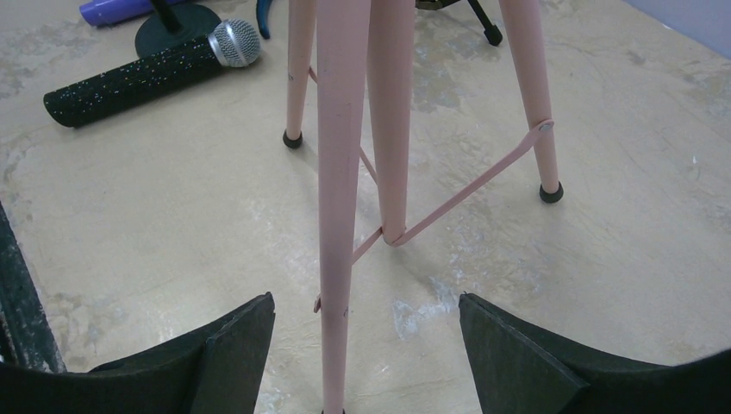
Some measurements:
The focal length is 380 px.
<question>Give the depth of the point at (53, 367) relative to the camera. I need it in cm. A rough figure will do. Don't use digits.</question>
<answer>thirty-one centimetres</answer>
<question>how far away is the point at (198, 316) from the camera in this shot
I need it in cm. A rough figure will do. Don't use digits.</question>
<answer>thirty-two centimetres</answer>
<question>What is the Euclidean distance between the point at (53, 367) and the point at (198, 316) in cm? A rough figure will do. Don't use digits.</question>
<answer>thirteen centimetres</answer>
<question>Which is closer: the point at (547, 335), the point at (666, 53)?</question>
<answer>the point at (547, 335)</answer>
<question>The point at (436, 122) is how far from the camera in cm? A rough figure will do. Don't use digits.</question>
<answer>thirty-nine centimetres</answer>
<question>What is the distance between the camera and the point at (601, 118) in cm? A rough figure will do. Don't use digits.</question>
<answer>thirty-eight centimetres</answer>
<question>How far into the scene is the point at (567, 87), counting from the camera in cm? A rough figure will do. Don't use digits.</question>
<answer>forty centimetres</answer>
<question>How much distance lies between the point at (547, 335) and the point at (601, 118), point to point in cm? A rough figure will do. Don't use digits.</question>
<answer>thirty-seven centimetres</answer>
